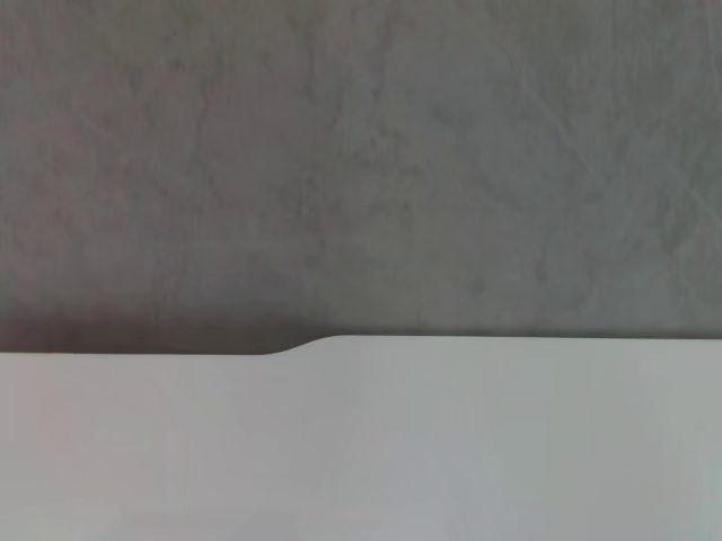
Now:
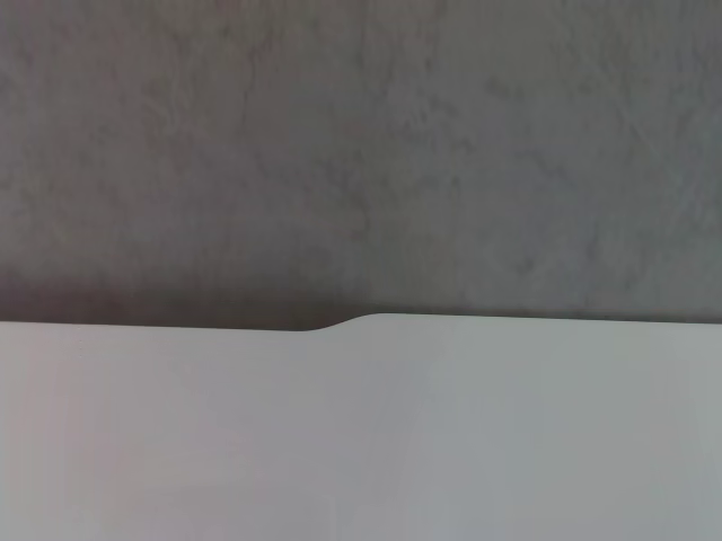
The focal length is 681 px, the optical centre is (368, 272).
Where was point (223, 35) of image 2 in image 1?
[175, 68]
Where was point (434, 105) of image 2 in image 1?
[383, 133]
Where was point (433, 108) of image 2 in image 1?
[382, 136]
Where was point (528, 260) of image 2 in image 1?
[480, 281]
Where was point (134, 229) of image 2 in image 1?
[91, 258]
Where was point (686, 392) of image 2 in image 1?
[634, 407]
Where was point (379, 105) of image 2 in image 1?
[330, 134]
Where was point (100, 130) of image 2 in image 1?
[55, 161]
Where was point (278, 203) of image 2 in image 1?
[234, 230]
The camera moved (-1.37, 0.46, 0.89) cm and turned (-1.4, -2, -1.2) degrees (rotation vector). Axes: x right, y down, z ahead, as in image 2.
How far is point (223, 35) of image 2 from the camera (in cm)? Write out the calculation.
Match in image 1: (175, 68)
Lens distortion: small
Corrected for the turn = (175, 68) rotated by (1.4, 2, 1.2) degrees = (204, 48)
Shift in x = 204 - 223 = -19 px
Pixels from centre = 204 - 368 = -164 px
Depth = (focal length * move right - pixels from centre * move ahead) / shift = (681 * (-1.37) - (-164) * 0.89) / (-19) = (-932.97 - (-145.96)) / (-19) = -787.01 / (-19) = 41.4 cm
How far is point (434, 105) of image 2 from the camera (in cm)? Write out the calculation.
Match in image 1: (383, 133)
Lens distortion: small
Corrected for the turn = (383, 133) rotated by (1.4, 2, 1.2) degrees = (410, 116)
Shift in x = 410 - 434 = -24 px
Pixels from centre = 410 - 368 = 42 px
Depth = (focal length * move right - pixels from centre * move ahead) / shift = (681 * (-1.37) - 42 * 0.89) / (-24) = (-932.97 - 37.38) / (-24) = -970.35 / (-24) = 40.4 cm
